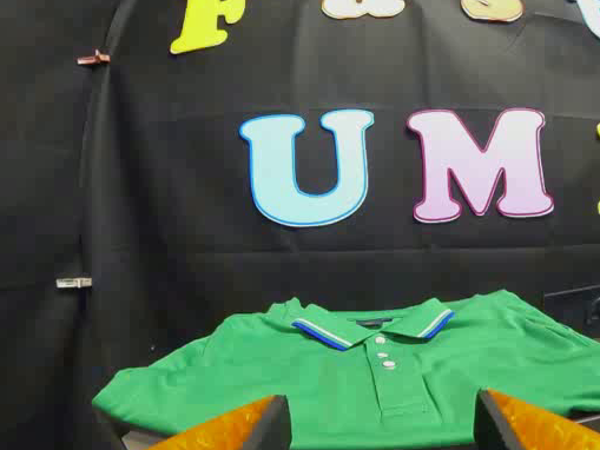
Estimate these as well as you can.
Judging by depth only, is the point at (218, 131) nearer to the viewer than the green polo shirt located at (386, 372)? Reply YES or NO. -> NO
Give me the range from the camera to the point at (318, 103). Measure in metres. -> about 0.927 m
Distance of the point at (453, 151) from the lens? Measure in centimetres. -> about 88.2 cm
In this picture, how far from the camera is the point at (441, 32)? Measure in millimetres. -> about 877 mm
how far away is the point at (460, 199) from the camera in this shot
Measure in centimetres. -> about 88.1 cm
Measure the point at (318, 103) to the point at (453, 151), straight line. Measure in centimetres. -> about 36.3 cm
